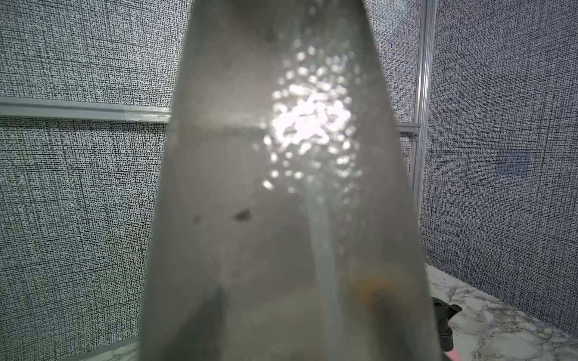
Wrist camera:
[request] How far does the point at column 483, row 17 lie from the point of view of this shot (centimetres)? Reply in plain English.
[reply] Relative to the camera, the point at column 483, row 17 sits at a depth of 57.9 cm.
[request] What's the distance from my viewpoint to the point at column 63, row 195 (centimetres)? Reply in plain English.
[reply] The point at column 63, row 195 lies at roughly 39.2 cm from the camera.
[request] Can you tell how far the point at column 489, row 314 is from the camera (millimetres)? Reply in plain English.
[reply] From where the picture was taken, the point at column 489, row 314 is about 484 mm away.
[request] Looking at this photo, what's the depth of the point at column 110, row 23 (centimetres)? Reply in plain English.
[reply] From where the picture was taken, the point at column 110, row 23 is about 38.5 cm away.
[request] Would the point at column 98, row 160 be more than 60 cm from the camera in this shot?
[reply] no
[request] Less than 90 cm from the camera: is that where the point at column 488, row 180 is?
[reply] yes
